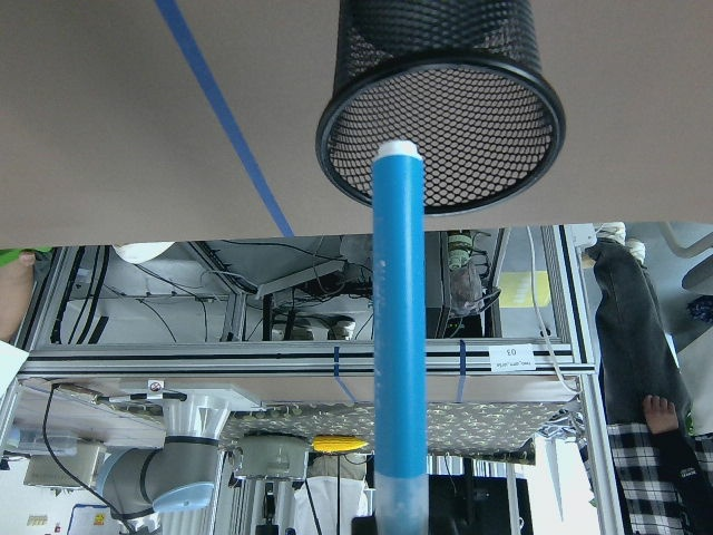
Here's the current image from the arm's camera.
Prompt: From this vantage point, how far off is the blue pen at column 399, row 334?
1: 0.139 metres 2: 0.236 metres
Response: 1: 0.139 metres

Prompt: Looking at this photo, what's the depth of pixel column 394, row 89?
1: 0.229 metres 2: 0.113 metres 3: 0.056 metres 4: 0.463 metres
Response: 1: 0.229 metres

Prompt: Find the distance between pixel column 710, row 76 and the camera.
1: 0.035 metres 2: 0.138 metres 3: 0.276 metres 4: 0.069 metres
Response: 3: 0.276 metres

